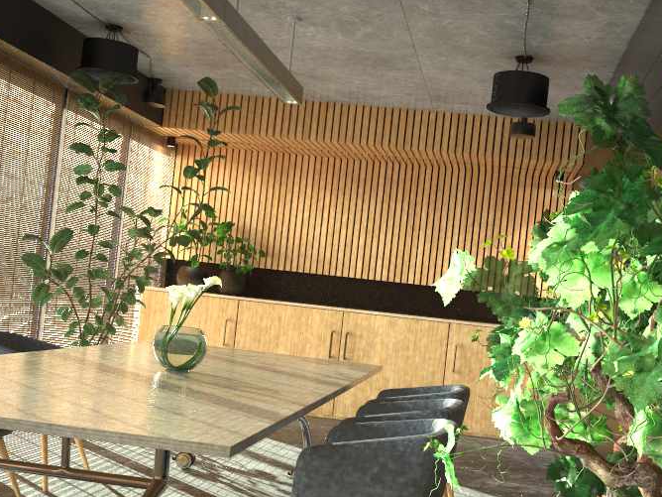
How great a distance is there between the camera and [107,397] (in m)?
3.68

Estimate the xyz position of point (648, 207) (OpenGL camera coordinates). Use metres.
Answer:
(0.42, 0.05, -1.13)

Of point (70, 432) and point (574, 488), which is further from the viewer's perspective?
point (70, 432)

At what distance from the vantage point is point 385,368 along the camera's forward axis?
992 cm

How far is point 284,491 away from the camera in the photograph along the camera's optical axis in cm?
624

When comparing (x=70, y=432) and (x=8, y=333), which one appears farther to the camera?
(x=8, y=333)

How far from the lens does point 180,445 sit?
2877 millimetres

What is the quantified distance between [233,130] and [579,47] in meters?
4.39

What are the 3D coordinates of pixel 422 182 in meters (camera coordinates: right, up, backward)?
(1.11, 0.80, -10.59)

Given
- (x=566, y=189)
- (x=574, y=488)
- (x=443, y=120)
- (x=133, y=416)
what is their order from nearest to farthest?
(x=574, y=488), (x=133, y=416), (x=443, y=120), (x=566, y=189)

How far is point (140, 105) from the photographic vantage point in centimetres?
944

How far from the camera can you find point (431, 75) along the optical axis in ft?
26.4

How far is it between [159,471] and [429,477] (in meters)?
1.11

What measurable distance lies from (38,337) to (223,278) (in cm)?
263

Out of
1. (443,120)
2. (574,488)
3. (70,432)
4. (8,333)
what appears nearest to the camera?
(574,488)

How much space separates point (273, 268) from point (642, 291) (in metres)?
9.53

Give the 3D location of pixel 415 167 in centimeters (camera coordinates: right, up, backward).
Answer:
(103, 98, -1062)

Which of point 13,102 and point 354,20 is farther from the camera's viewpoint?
point 13,102

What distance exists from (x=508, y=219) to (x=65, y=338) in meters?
5.11

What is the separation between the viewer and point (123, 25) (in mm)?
7672

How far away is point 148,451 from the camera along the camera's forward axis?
7.20m

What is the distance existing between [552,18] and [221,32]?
2.34 meters

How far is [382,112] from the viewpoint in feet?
31.4
